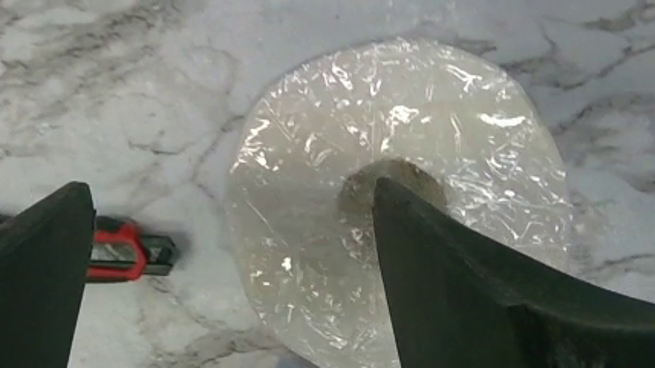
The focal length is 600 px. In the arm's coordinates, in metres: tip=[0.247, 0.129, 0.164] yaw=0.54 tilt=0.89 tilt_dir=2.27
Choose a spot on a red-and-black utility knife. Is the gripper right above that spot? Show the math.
Red-and-black utility knife: pixel (126, 252)
Where the gripper would land: (259, 181)
Offset right in the picture ≈ -0.087 m
Offset up in the picture ≈ -0.047 m
Picture right, in the arm's axes = (cos(yaw), sin(yaw)) = (cos(0.54), sin(0.54)) = (0.858, 0.514)
Picture up, in the arm's axes = (-sin(yaw), cos(yaw)) = (-0.514, 0.858)
Move = offset right × picture right + offset up × picture up = -0.087 × (0.858, 0.514) + (-0.047) × (-0.514, 0.858) = (-0.050, -0.085) m
Target = tip + move = (0.247, 0.129) + (-0.050, -0.085) = (0.197, 0.044) m
Length of the move = √((-0.050)² + (-0.085)²) = 0.099 m
Lined up (within 0.02 m)? 0.099 ≥ 0.02, so no
